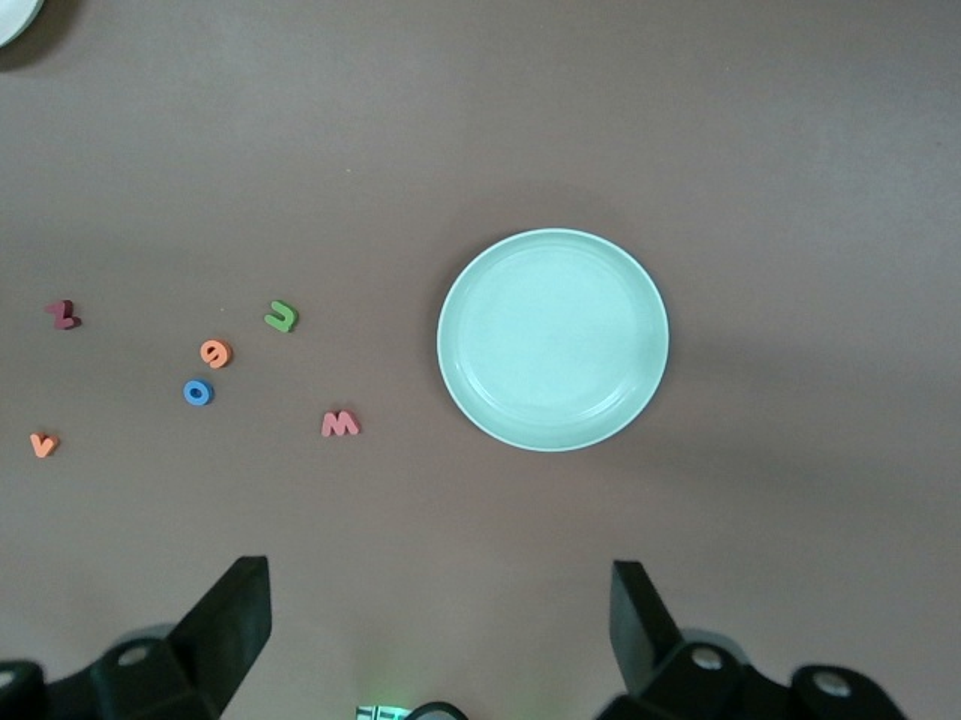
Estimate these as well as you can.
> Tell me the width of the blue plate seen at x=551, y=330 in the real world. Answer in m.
0.197
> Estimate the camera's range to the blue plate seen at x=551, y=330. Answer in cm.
51.6
